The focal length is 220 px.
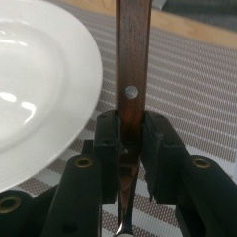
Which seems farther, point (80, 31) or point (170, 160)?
point (80, 31)

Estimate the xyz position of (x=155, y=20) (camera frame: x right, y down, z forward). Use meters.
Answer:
(0.052, -0.138, 0.303)

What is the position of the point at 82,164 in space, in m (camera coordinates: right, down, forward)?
(-0.012, 0.015, 0.072)

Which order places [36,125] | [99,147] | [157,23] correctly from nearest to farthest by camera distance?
[99,147] < [36,125] < [157,23]

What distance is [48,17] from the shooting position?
0.712 ft

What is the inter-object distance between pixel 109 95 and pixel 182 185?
5.93 inches

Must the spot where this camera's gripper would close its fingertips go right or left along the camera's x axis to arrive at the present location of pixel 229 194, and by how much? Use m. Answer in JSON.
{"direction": "right", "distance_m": 0.027}

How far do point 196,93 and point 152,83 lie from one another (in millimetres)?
45

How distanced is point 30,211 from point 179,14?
141.4 centimetres

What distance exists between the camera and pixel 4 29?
0.727 ft

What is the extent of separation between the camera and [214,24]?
124.1 centimetres

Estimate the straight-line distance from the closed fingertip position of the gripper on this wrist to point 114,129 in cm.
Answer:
2.7

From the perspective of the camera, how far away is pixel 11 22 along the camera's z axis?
22.0 centimetres

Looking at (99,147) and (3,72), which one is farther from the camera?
(3,72)

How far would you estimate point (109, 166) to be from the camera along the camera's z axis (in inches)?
3.05

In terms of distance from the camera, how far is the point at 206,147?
0.642ft

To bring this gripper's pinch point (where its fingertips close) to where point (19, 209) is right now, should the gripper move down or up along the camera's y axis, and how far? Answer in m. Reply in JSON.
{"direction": "down", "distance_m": 0.018}

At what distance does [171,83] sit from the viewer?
0.228m

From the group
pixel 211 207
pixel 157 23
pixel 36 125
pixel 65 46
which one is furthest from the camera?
pixel 157 23

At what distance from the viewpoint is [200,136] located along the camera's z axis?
0.658 ft

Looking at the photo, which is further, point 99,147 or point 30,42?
point 30,42

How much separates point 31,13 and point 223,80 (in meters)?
0.216

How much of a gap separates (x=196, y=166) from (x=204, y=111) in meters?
0.156

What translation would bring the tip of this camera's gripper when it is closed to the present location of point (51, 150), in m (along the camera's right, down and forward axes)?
(-0.051, 0.017, 0.039)

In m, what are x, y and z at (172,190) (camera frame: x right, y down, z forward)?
(0.020, 0.027, 0.081)

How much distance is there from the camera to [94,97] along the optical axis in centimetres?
17.3
